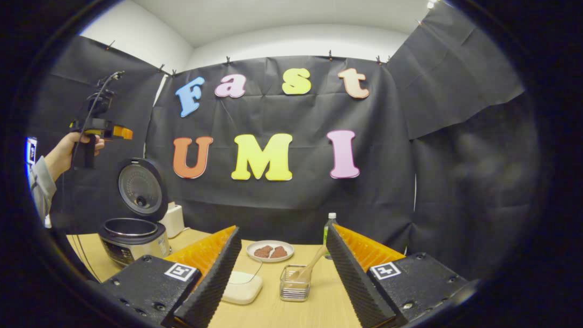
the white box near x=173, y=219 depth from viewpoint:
0.676 metres
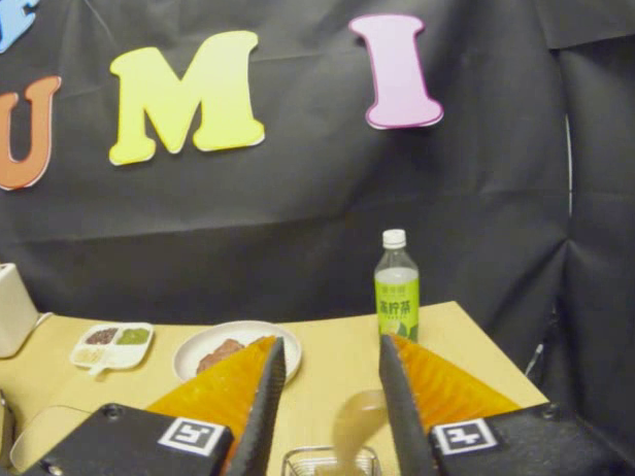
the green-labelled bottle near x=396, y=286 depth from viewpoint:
0.431 metres
